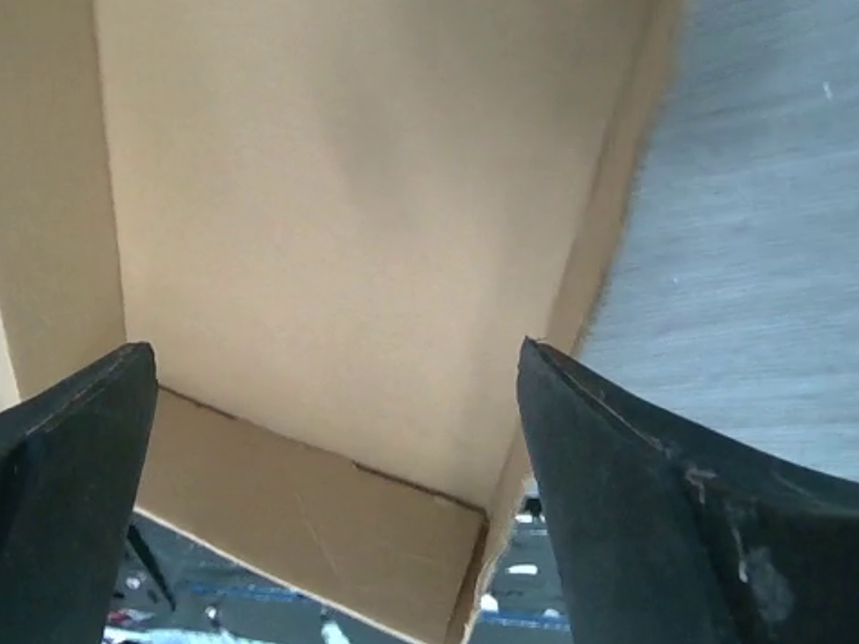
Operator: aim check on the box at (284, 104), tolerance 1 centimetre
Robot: No
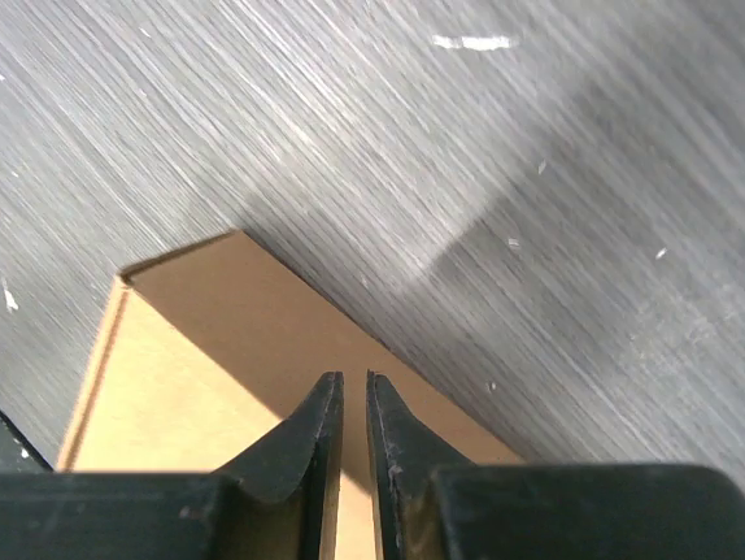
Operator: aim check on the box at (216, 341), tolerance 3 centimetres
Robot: No
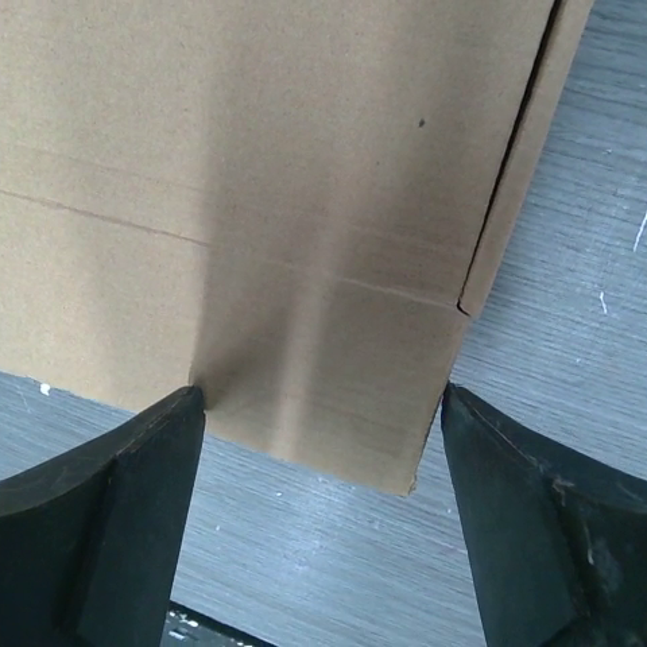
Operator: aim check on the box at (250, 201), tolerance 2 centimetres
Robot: No
